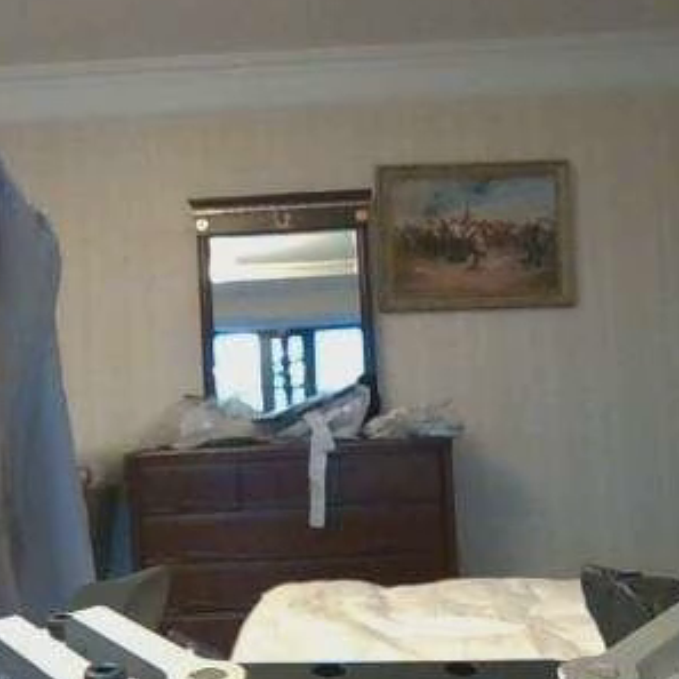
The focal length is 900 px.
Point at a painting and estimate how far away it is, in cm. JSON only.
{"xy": [474, 234], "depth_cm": 376.3}
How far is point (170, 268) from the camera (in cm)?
376.9
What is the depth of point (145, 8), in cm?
330.9
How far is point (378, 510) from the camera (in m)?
3.225
